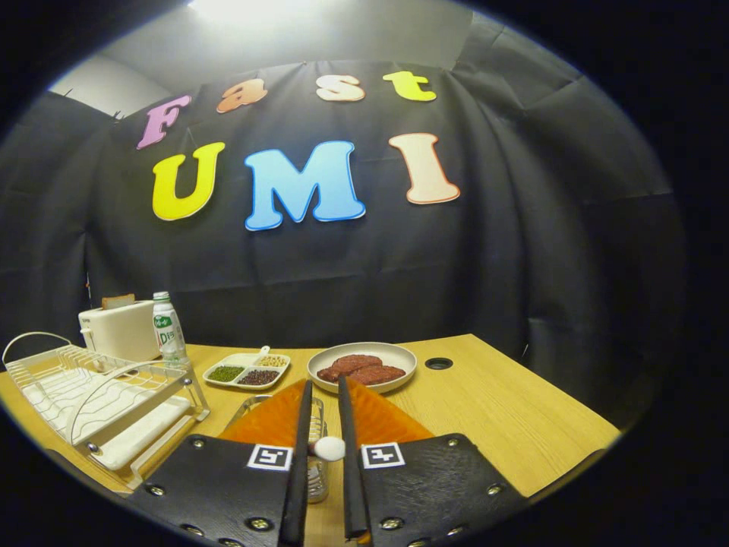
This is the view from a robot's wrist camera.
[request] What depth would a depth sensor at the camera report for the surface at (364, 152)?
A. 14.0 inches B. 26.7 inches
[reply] B.
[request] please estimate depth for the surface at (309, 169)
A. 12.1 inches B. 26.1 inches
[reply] B.
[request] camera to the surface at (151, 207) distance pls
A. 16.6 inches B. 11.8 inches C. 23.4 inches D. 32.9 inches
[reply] C.
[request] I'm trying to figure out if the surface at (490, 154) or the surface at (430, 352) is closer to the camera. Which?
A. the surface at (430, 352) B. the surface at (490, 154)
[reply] A.
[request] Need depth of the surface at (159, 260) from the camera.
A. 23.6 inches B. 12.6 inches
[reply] A.
